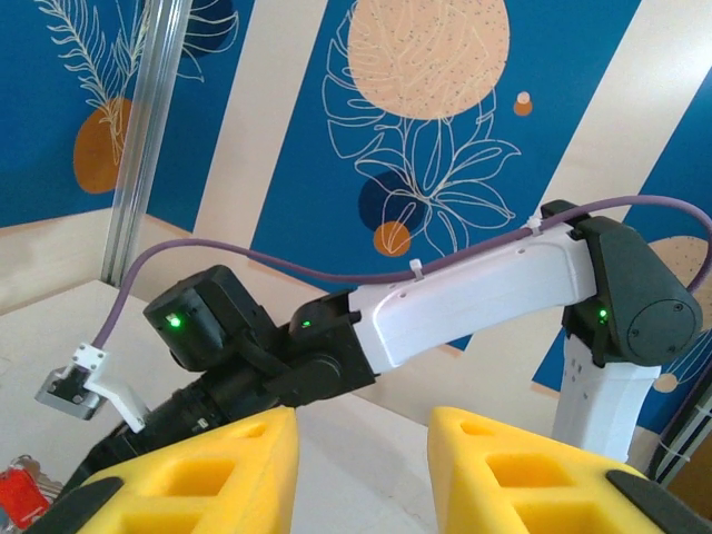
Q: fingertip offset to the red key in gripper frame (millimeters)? 239 left, then 213 down, then 134 forward
